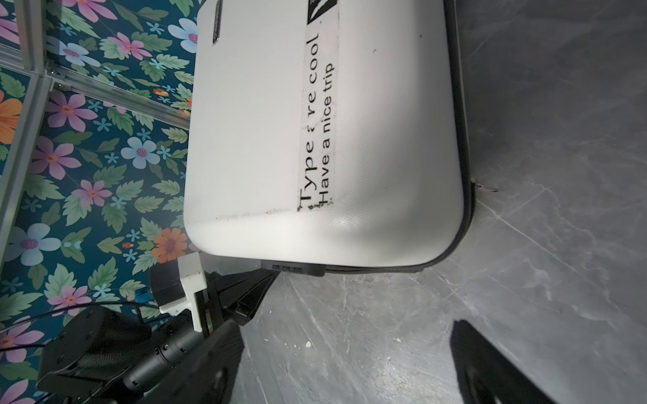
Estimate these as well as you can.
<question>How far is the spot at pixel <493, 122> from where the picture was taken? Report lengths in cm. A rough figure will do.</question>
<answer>26</answer>
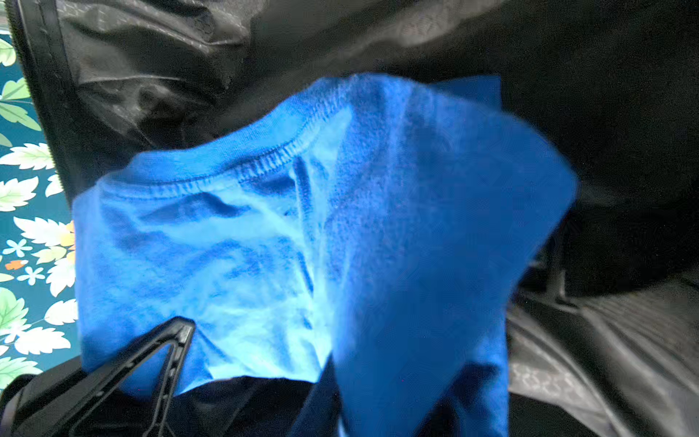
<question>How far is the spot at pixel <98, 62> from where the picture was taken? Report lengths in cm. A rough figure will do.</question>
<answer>17</answer>
